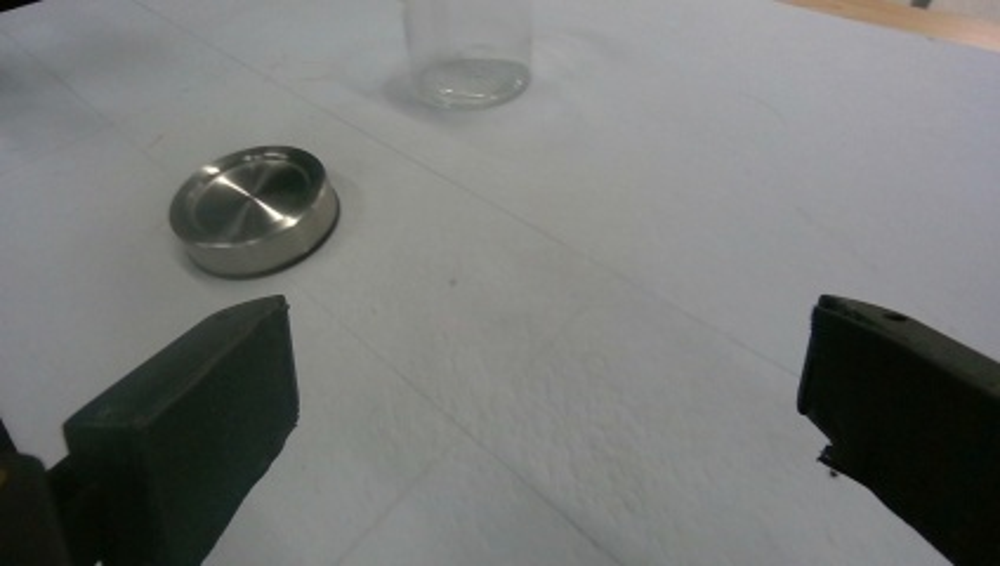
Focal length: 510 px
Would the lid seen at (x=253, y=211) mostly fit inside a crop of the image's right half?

no

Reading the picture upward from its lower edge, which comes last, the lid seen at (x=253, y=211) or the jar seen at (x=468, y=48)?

the jar

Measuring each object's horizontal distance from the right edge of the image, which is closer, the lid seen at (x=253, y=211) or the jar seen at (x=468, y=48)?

the jar

